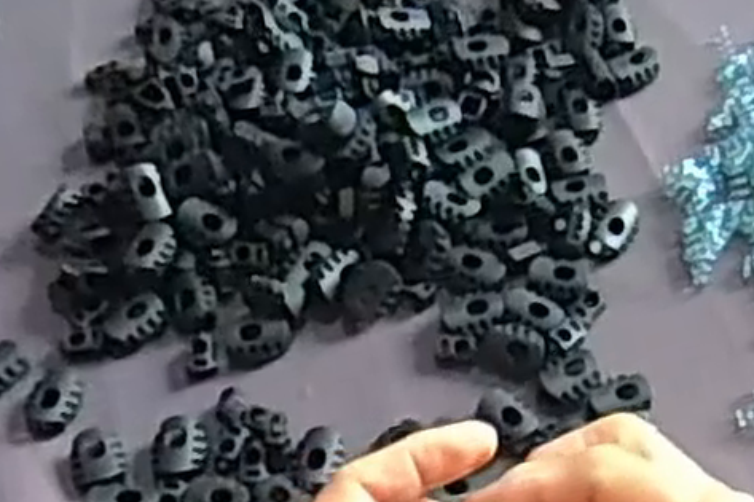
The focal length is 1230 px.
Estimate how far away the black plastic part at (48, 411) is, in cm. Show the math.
Endpoints: (50, 372), (50, 441)
Actual span ≈ 2.3 cm
Span in pixels = 441 − 372 = 69 px
Distance = focal length × actual span ÷ span in pixels = 1230 × 2.3 ÷ 69 = 41.0 cm
